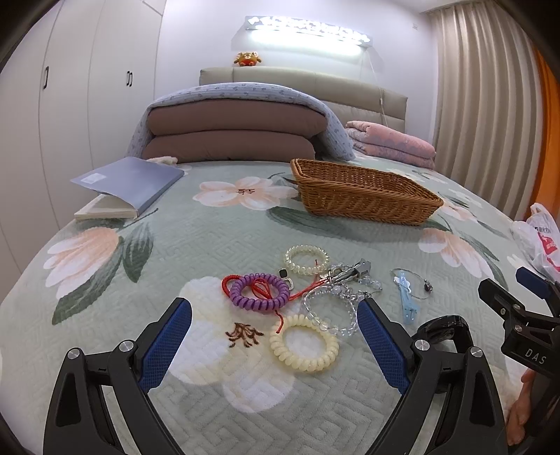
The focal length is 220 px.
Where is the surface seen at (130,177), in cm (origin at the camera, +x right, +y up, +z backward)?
(-31.7, 13.5, -37.8)

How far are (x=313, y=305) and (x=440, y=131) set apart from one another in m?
2.52

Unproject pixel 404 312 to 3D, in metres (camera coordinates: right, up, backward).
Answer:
(0.128, -0.072, -0.178)

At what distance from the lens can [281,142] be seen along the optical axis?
68.7 centimetres

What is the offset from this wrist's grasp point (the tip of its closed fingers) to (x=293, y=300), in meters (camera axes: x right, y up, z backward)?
(0.017, -0.023, -0.068)

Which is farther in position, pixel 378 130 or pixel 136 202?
pixel 378 130

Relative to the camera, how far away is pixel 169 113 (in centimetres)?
57.5

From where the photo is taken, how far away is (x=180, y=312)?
0.10 metres

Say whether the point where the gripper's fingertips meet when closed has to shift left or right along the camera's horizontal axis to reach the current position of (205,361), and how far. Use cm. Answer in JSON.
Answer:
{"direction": "left", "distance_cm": 5.2}

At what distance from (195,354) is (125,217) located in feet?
0.97

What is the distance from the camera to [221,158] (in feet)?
2.25

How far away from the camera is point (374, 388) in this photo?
0.391 ft

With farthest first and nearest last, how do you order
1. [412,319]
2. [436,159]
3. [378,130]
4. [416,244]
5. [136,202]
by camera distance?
1. [436,159]
2. [378,130]
3. [136,202]
4. [416,244]
5. [412,319]

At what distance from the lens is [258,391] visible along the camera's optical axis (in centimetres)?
12.1

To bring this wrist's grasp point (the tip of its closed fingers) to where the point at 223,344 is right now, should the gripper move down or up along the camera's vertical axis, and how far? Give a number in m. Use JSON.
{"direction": "down", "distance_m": 0.047}

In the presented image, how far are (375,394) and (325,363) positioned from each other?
48 millimetres

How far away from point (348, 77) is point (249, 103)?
1608mm

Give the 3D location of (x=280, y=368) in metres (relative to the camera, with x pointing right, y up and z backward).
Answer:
(0.003, -0.094, -0.137)

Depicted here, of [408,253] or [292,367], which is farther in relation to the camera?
[408,253]

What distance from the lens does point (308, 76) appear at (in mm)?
1410

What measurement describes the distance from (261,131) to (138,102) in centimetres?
150.0

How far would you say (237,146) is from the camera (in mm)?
669

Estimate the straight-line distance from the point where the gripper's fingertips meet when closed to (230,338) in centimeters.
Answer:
6.2

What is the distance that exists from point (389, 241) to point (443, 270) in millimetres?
100

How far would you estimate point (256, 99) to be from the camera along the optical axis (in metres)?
0.63

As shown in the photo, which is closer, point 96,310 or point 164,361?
point 164,361

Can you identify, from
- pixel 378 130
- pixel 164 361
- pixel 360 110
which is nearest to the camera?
pixel 164 361
